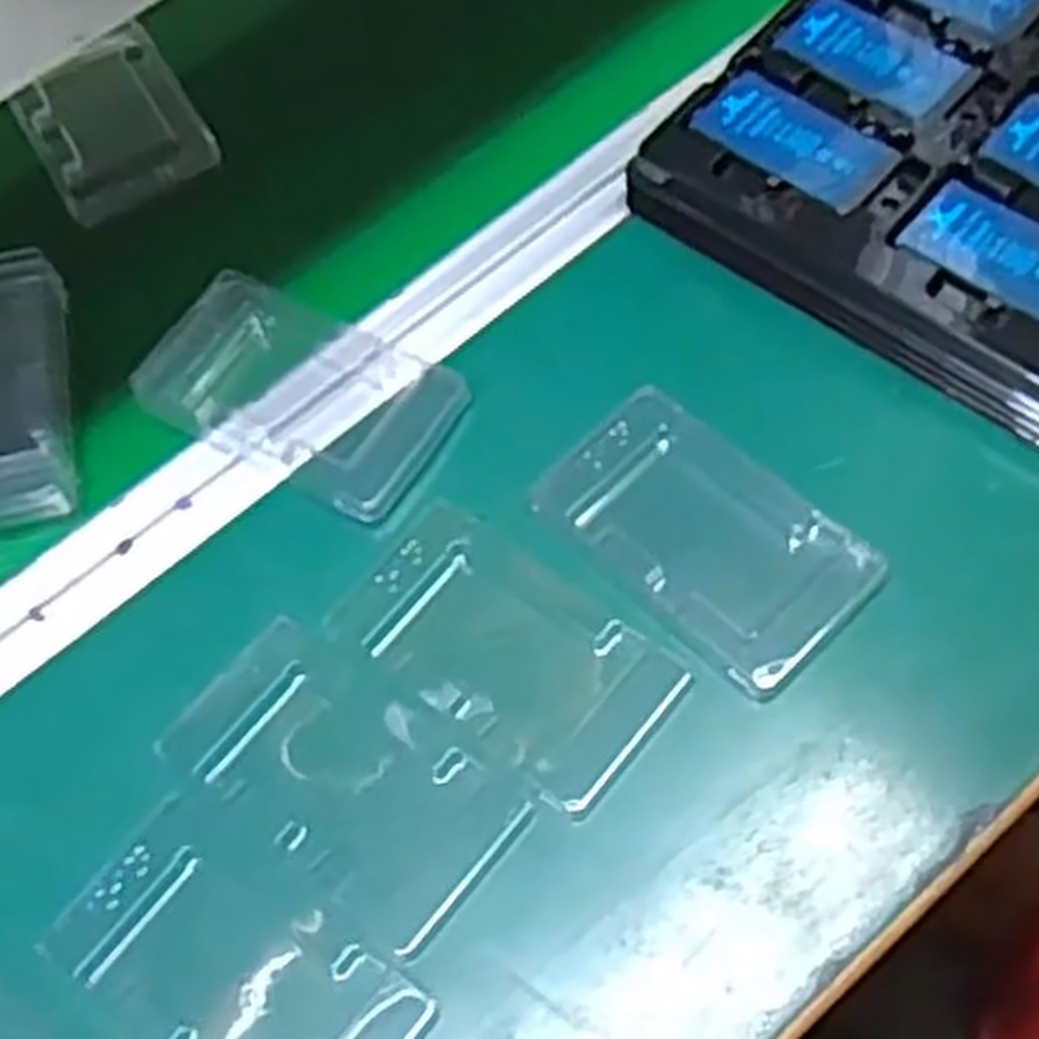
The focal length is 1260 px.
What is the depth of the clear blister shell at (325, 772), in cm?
46.6
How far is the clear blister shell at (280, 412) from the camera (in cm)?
53.5
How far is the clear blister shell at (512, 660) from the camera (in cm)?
48.1
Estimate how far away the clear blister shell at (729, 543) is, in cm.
49.6
